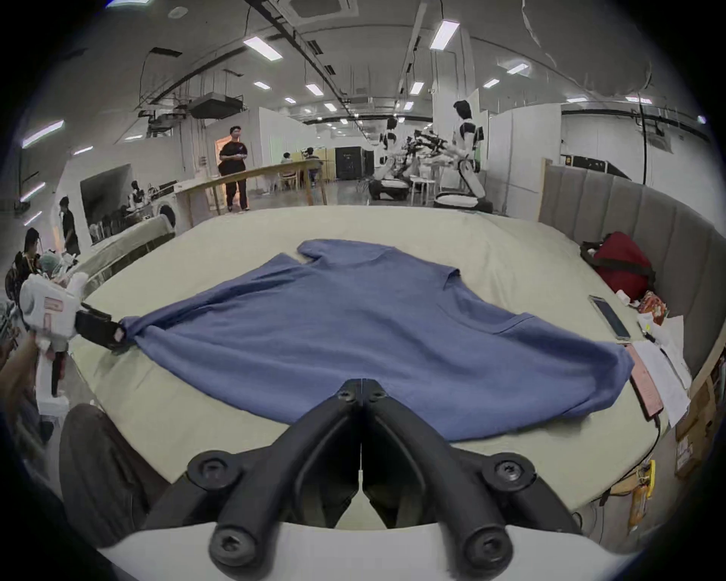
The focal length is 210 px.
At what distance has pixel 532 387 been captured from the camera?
17.2cm

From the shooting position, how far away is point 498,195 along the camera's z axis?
285.7cm

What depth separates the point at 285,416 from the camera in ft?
0.56

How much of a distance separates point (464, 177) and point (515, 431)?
2.68m

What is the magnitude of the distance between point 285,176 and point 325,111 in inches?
122.01

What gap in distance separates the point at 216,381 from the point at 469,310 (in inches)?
13.57

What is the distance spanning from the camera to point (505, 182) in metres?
2.59

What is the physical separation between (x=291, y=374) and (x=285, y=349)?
43 mm

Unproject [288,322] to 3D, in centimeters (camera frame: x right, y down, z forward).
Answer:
(-10.4, 4.4, 28.5)

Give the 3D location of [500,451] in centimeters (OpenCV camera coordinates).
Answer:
(12.4, 14.4, 13.1)

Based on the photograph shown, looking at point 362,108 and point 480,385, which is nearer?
point 480,385

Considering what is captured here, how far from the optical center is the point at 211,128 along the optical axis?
4.75 meters

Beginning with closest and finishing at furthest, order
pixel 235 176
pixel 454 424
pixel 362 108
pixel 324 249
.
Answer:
pixel 454 424 → pixel 324 249 → pixel 235 176 → pixel 362 108

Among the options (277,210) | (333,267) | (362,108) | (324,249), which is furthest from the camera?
(362,108)

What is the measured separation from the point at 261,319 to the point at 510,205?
11.645 feet

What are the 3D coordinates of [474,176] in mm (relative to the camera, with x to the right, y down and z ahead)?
(1302, -1338, 2071)

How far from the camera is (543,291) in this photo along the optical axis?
13.49 inches

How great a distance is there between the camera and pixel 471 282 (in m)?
0.37

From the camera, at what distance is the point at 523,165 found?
2059 millimetres

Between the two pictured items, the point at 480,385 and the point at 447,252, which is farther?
the point at 447,252

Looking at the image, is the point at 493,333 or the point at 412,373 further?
the point at 493,333

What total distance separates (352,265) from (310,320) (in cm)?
16.0

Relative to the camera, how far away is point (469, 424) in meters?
0.16
